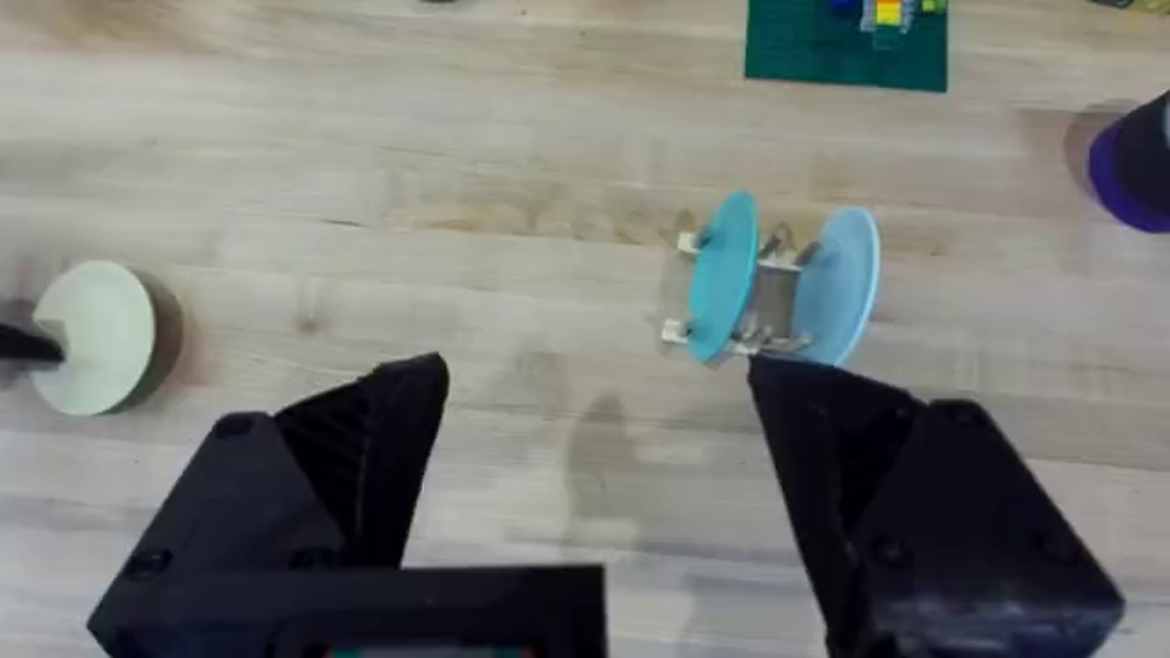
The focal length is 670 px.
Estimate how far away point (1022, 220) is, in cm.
51.1
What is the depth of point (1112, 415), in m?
0.482
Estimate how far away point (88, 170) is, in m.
0.541
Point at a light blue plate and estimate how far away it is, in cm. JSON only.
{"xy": [724, 264], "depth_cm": 43.3}
